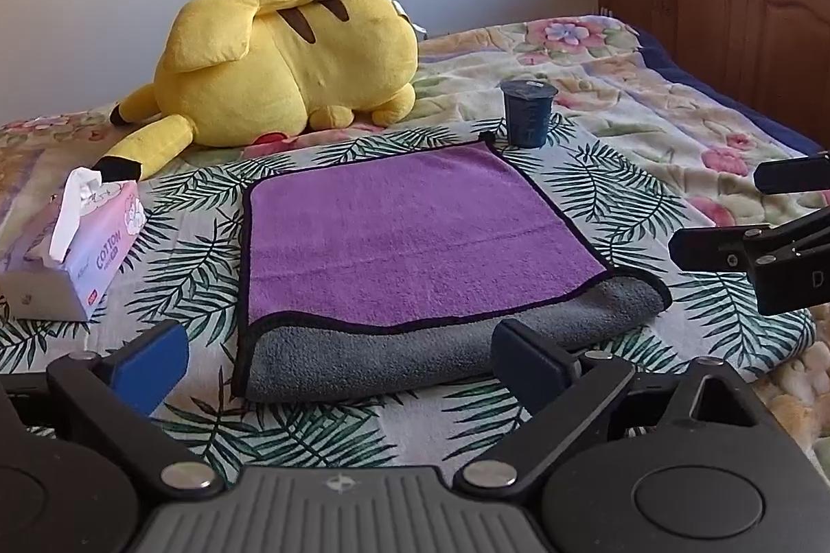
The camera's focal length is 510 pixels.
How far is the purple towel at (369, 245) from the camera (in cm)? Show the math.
Physical size ~ 27.4 cm
Opposite edges: (246, 264), (562, 216)
Size in pixels = sqrt((562 - 246)**2 + (264 - 216)**2) = 320 px
Distance = focal length * physical size / size in pixels = 510 * 27.4 / 320 = 43.7 cm
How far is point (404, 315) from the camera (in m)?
0.343
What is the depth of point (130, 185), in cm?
46.2
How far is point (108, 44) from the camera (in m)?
1.515
